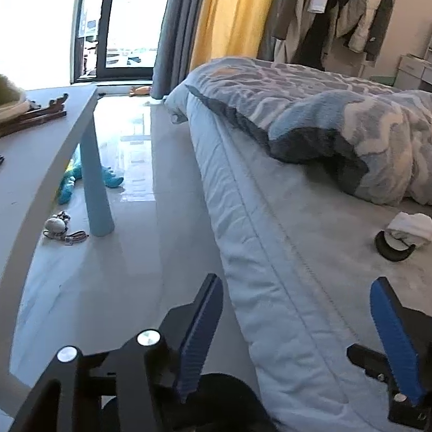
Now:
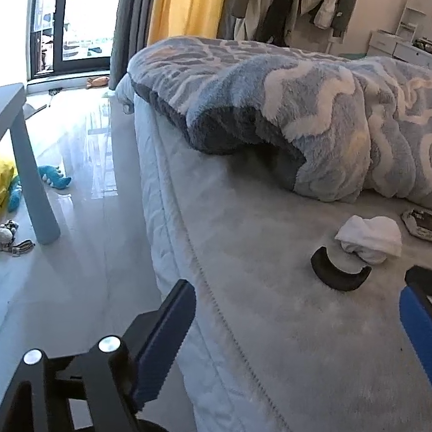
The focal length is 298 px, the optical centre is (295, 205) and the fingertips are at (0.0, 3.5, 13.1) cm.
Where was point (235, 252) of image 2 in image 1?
[319, 232]
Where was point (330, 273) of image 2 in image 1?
[386, 249]
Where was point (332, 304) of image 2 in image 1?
[389, 269]
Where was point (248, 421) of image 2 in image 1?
[331, 353]
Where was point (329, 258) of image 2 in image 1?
[386, 239]
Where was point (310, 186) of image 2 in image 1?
[368, 190]
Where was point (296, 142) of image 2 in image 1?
[363, 157]
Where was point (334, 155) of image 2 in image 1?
[389, 167]
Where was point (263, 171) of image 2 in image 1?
[328, 178]
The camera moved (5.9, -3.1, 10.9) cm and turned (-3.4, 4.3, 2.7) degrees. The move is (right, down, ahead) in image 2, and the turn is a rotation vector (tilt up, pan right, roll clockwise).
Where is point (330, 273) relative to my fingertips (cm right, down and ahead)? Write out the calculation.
In image 1: (386, 249)
Lens distortion: small
With the camera's turn undone = (386, 249) rotated by (3.4, -4.3, -2.7) degrees = (363, 227)
Disparity in y = 227 - 273 = -46 px
Pixels from centre = 227 - 205 = 22 px
Depth = (focal length * move down - pixels from centre * move ahead) / disparity = (298 * (-3.1) - 22 * 10.9) / (-46) = (-923.8 - 239.8) / (-46) = -1163.6 / (-46) = 25.3 cm
Right of the camera ~ 3.0 cm
Down from the camera ~ 5.9 cm
From the fingertips = (right, down, depth) - fingertips = (3.0, 5.9, 25.3) - (0.0, 3.5, 13.1) = (3.0, 2.4, 12.2) cm
Between the fingers? no
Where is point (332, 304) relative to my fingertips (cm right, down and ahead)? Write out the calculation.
In image 1: (389, 269)
Lens distortion: small
With the camera's turn undone = (389, 269) rotated by (3.4, -4.3, -2.7) degrees = (366, 246)
Disparity in y = 246 - 304 = -58 px
Pixels from centre = 246 - 205 = 41 px
Depth = (focal length * move down - pixels from centre * move ahead) / disparity = (298 * (-3.1) - 41 * 10.9) / (-58) = (-923.8 - 446.9) / (-58) = -1370.7 / (-58) = 23.6 cm
Right of the camera ~ 3.0 cm
Down from the camera ~ 8.2 cm
From the fingertips = (right, down, depth) - fingertips = (3.0, 8.2, 23.6) - (0.0, 3.5, 13.1) = (3.0, 4.7, 10.5) cm
Between the fingers? no
